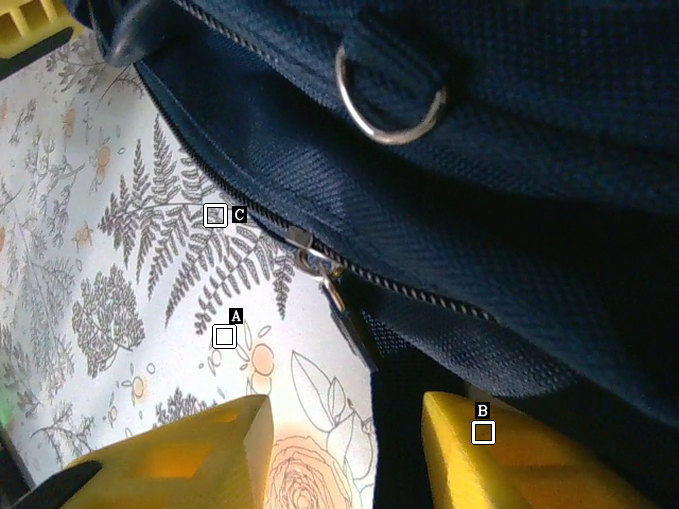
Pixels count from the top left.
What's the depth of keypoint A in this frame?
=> Roughly 15 centimeters from the viewpoint.
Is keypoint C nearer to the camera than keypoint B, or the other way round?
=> The nearer one is keypoint B.
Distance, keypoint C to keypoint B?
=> It's about 12 centimeters.
